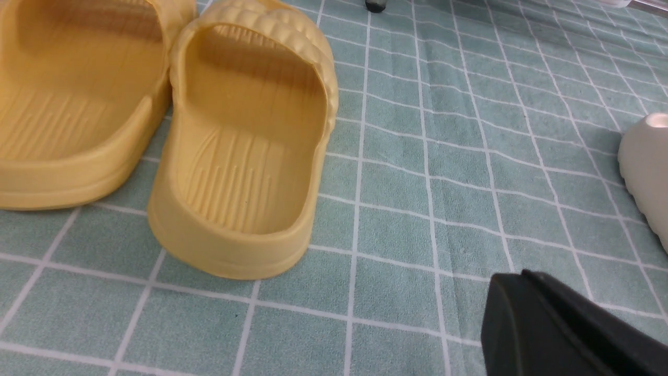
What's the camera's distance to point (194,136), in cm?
26.9 centimeters.
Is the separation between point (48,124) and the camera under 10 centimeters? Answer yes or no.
No.
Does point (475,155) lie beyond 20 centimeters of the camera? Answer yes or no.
Yes.
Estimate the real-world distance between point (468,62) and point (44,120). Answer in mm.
352 millimeters.
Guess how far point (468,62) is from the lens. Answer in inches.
17.7 inches.
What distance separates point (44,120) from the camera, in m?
0.256 meters.
